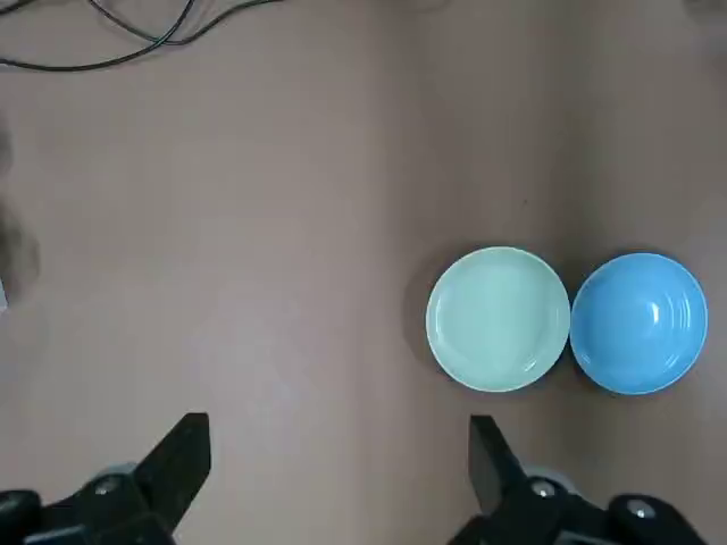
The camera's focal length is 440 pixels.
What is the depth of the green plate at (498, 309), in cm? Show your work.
True size ≈ 20.0 cm
Opposite edges: (498, 246), (498, 391)
Apparent size = 391 - 246 = 145 px
Depth = focal length · true size / apparent size = 440 · 20.0 / 145 = 60.7 cm
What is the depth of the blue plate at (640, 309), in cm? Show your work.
True size ≈ 19.7 cm
Opposite edges: (638, 253), (638, 393)
Apparent size = 393 - 253 = 140 px
Depth = focal length · true size / apparent size = 440 · 19.7 / 140 = 61.9 cm
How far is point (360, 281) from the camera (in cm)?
61.6
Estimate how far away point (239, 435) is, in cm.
62.3
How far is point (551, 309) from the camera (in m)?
0.611
